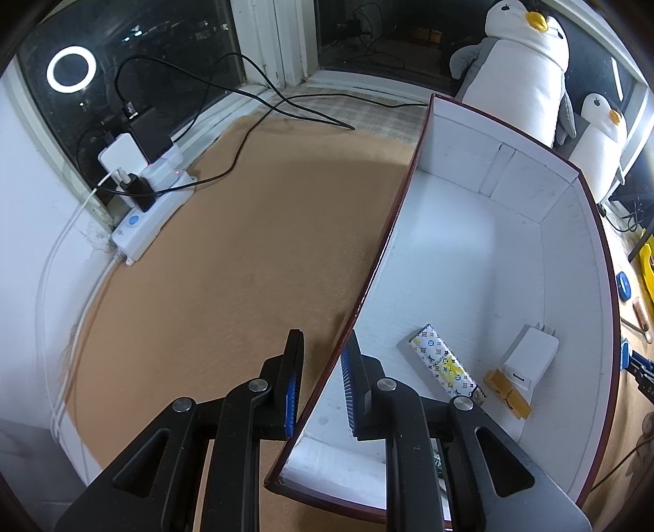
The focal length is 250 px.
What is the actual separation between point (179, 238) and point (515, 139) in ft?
1.210

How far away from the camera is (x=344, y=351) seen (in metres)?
0.097

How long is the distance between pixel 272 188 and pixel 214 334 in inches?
6.52

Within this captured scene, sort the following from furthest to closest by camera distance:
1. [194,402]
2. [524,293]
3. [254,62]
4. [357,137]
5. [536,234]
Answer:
[254,62]
[357,137]
[536,234]
[524,293]
[194,402]

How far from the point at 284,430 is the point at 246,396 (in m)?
0.017

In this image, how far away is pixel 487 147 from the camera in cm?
19.7

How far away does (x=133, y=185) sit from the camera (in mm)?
201

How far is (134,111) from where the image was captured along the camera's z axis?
17.6 cm

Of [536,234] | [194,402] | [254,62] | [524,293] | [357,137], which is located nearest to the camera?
[194,402]

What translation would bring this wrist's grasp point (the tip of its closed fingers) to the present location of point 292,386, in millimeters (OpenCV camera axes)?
(-10, 4, -51)

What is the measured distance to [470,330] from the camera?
0.180 m

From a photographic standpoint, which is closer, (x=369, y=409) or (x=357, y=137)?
(x=369, y=409)

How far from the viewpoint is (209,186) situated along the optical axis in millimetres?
275

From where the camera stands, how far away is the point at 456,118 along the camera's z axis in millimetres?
189

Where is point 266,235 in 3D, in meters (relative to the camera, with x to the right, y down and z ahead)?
(-0.053, -0.036, 0.234)

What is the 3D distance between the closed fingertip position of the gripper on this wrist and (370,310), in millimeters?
73

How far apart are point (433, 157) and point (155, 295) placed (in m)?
0.332

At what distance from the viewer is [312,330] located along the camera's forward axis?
191 mm

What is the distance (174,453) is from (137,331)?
0.679 feet

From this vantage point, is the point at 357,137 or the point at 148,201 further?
the point at 357,137

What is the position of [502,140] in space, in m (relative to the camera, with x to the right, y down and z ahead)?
(0.182, -0.133, 0.180)

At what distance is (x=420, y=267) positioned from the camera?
20.8cm

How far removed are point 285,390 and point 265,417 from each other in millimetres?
12

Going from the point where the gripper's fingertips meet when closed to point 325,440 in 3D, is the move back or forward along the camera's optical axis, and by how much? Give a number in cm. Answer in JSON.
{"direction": "forward", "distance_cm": 2.0}

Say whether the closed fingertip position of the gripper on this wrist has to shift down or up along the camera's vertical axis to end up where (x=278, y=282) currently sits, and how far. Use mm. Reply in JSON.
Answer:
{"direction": "up", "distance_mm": 26}

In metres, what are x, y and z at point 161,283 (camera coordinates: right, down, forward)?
(-0.163, 0.011, 0.217)
